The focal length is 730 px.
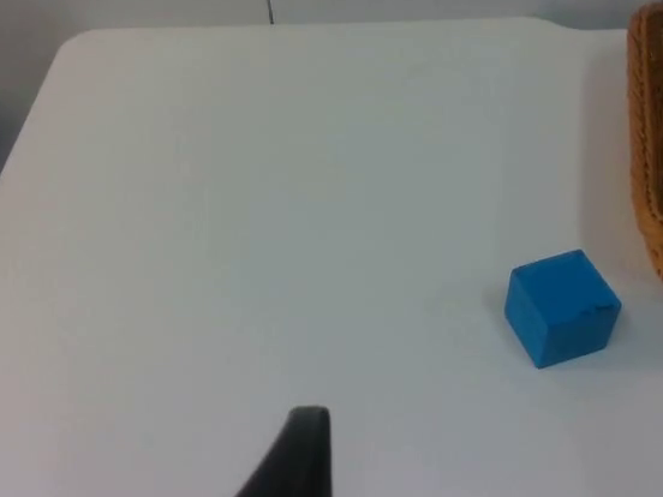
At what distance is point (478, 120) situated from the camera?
0.645 metres

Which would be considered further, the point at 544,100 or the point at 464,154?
the point at 544,100

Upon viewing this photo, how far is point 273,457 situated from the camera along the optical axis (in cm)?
9.5

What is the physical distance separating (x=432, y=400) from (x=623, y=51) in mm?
430

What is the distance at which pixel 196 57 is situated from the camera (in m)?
0.730

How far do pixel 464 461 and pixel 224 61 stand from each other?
46.0 cm

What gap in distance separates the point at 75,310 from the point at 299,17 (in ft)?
1.274

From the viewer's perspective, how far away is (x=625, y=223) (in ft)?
1.823

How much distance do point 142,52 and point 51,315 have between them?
324 millimetres

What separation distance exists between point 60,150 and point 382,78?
295mm

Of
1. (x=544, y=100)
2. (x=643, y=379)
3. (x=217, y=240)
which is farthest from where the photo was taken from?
(x=544, y=100)

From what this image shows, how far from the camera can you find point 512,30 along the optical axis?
73.6 centimetres

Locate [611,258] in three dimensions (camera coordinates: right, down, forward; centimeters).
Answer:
(20.4, 0.7, 53.4)

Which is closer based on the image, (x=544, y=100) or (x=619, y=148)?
(x=619, y=148)

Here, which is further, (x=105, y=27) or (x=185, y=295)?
(x=105, y=27)

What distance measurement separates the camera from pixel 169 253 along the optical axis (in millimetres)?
557

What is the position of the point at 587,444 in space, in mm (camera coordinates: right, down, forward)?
(153, 117, 439)

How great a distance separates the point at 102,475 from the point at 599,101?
0.506 metres

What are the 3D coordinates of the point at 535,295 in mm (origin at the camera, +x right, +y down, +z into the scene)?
(126, 29, 454)

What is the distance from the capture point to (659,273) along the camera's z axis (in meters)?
0.513

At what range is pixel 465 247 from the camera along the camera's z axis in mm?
548

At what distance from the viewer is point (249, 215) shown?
581 millimetres

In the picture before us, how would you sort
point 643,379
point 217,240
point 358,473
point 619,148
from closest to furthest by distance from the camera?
point 358,473 < point 643,379 < point 217,240 < point 619,148
